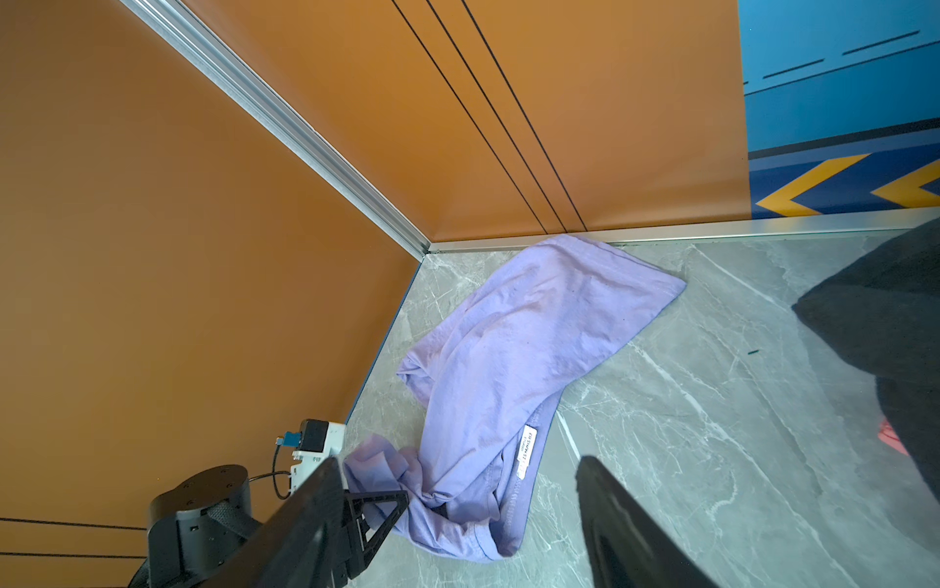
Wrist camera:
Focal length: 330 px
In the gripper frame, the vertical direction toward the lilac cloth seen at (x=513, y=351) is down.
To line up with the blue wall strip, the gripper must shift right.
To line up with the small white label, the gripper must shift right.
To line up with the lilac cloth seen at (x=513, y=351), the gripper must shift right.
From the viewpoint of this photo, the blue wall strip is 34 centimeters away.
